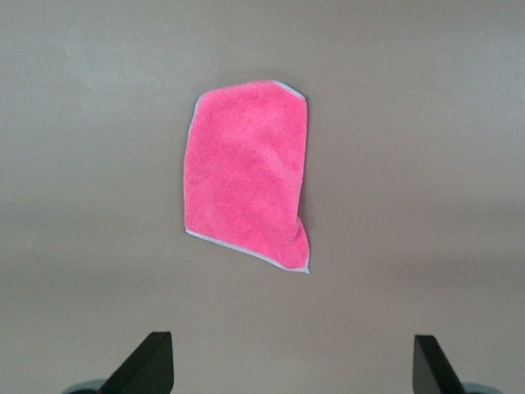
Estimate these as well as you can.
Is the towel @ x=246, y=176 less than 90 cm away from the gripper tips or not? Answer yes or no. Yes
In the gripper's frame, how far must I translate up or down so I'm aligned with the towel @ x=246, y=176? 3.6 cm up
